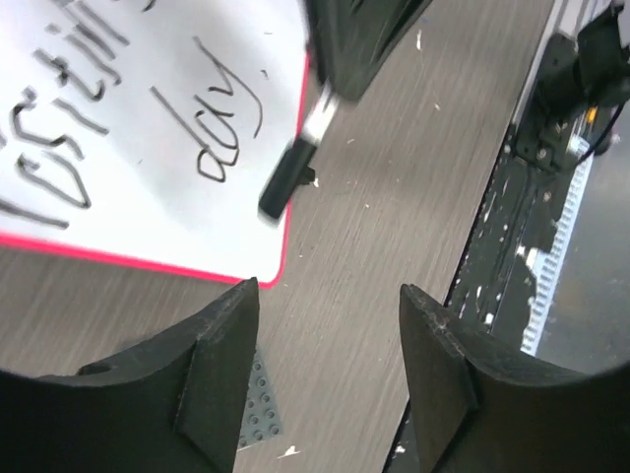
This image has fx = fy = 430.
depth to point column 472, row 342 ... 3.5 inches
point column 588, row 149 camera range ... 21.8 inches
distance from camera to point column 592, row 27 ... 17.4 inches
